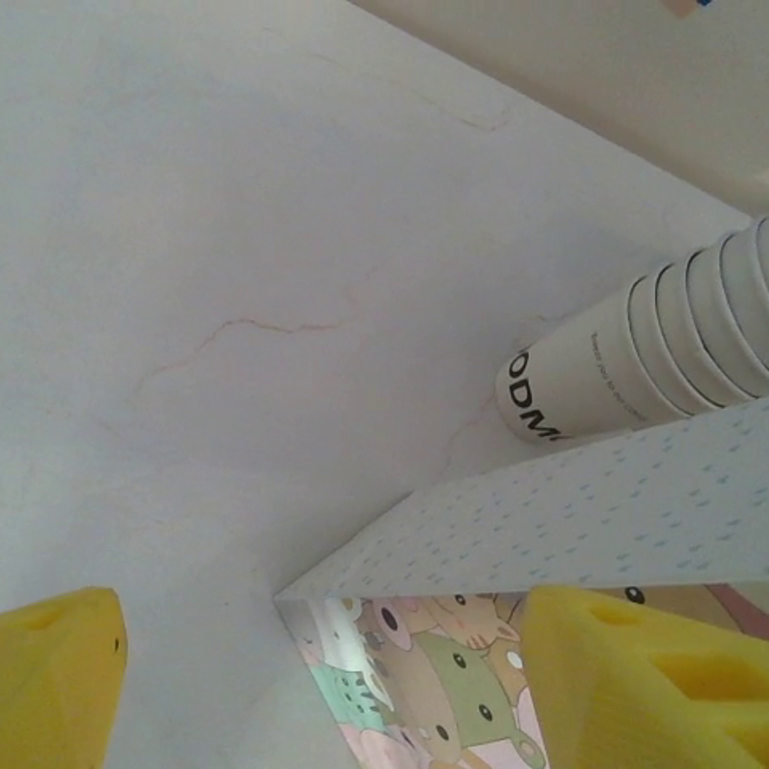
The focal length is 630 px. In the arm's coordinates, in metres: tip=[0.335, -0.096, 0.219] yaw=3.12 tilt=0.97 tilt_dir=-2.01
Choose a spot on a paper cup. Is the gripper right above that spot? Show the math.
Paper cup: at (580, 383)
Going straight down, the gripper lands at: (70, 640)
Gap right in the picture ≈ 0.247 m
Gap up in the picture ≈ 0.135 m
Picture right, in the arm's axes = (cos(yaw), sin(yaw)) = (cos(3.12), sin(3.12)) = (-1.000, 0.022)
Picture up, in the arm's axes = (-sin(yaw), cos(yaw)) = (-0.022, -1.000)
Move = gap right × picture right + gap up × picture up = 0.247 × (-1.000, 0.022) + 0.135 × (-0.022, -1.000) = (-0.250, -0.130) m
Goal = tip + move = (0.335, -0.096) + (-0.250, -0.130) = (0.085, -0.226) m
Distance to move = √((-0.250)² + (-0.130)²) = 0.282 m
Lined up (within 0.02 m)? 0.282 ≥ 0.02, so no
